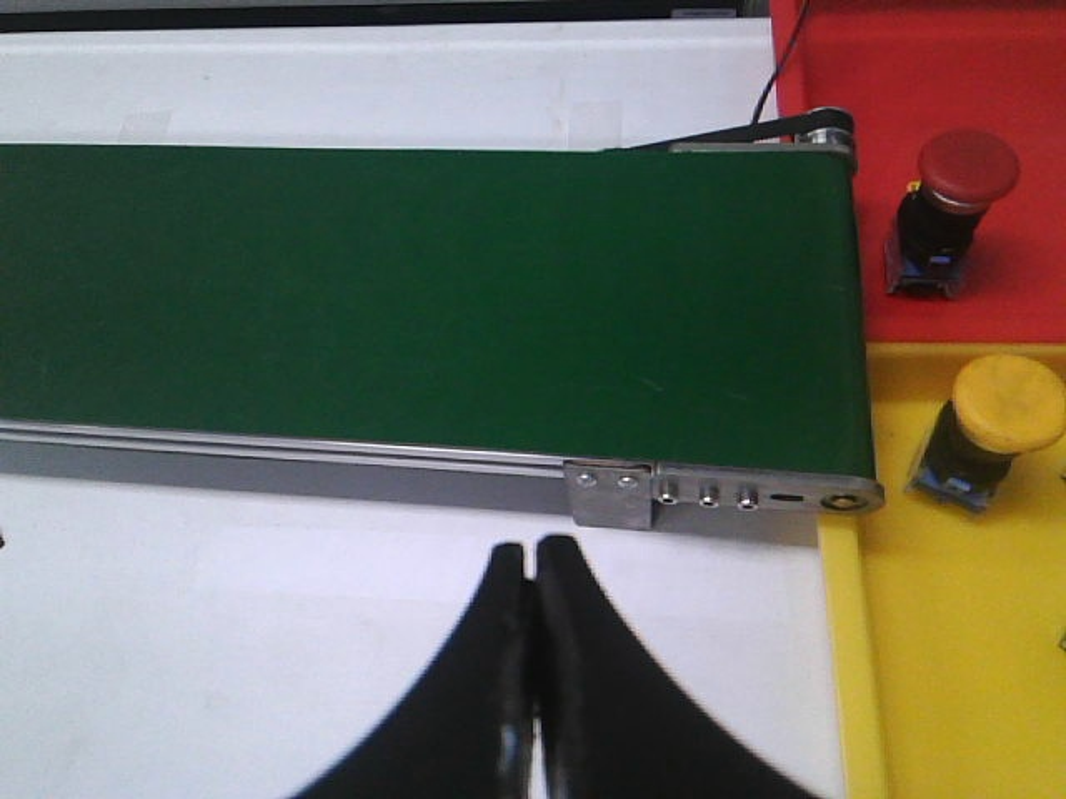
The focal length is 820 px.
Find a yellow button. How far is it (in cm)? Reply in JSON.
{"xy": [1008, 398], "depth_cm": 29.1}
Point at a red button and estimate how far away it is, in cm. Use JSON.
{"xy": [968, 165], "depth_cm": 33.5}
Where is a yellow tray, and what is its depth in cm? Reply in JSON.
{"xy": [945, 595], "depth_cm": 33.5}
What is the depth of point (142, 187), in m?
0.40
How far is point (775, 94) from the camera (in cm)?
44.2
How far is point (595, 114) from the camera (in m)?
0.48
